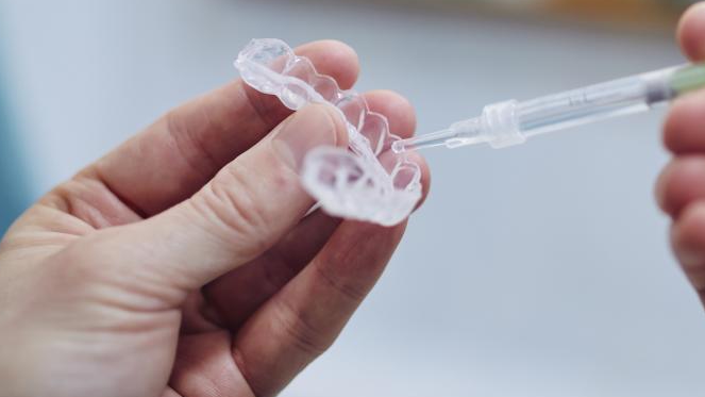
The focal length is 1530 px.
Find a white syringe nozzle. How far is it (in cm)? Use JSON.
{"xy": [476, 130], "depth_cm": 38.1}
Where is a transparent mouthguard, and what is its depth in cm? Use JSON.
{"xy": [338, 169], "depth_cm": 35.9}
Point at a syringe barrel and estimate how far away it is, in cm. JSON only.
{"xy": [593, 102], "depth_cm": 37.5}
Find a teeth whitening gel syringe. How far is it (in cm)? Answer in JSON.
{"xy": [666, 85], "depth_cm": 37.0}
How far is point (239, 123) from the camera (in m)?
0.420
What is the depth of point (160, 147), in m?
0.422
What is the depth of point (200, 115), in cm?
41.9
